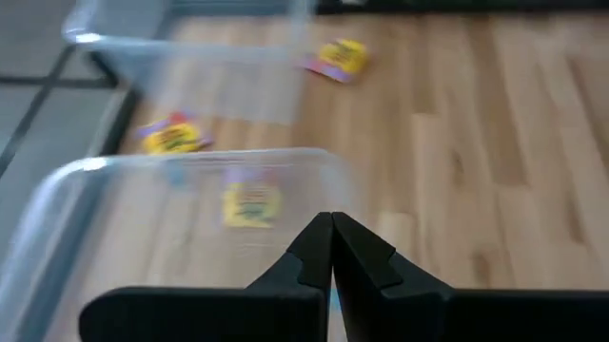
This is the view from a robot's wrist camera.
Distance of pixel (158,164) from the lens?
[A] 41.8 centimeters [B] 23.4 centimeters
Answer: [A] 41.8 centimeters
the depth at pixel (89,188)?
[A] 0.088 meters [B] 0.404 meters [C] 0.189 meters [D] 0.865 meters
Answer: [B] 0.404 meters
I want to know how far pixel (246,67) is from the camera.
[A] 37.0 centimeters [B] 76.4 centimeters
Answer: [A] 37.0 centimeters
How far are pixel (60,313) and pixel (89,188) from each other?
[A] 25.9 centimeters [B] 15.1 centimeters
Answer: [B] 15.1 centimeters
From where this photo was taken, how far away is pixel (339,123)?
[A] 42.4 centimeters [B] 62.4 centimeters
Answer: [A] 42.4 centimeters
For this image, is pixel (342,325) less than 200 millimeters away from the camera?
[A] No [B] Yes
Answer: [A] No
